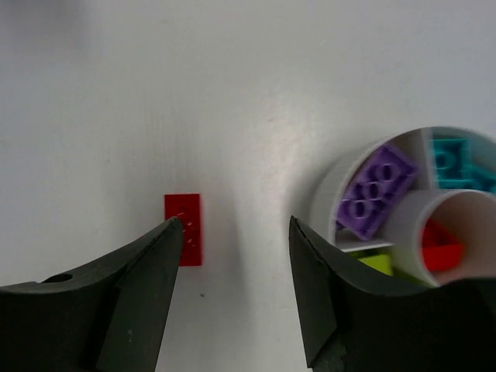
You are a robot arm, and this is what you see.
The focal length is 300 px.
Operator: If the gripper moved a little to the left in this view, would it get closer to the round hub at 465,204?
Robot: no
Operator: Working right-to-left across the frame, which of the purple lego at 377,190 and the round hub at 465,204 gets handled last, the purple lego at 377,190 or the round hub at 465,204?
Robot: the purple lego
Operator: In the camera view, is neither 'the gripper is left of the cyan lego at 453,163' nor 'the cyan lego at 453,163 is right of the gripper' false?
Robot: yes
